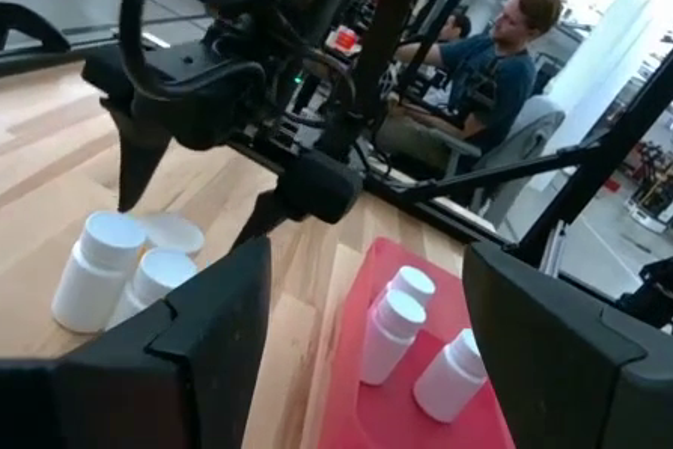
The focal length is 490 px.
(1) Would a move to the left bring the gripper in line with the largest bottle cap at x=113, y=237?
Solution: yes
(2) the depth at the largest bottle cap at x=113, y=237? Round it. Say it as you would aloud.
Solution: eleven inches
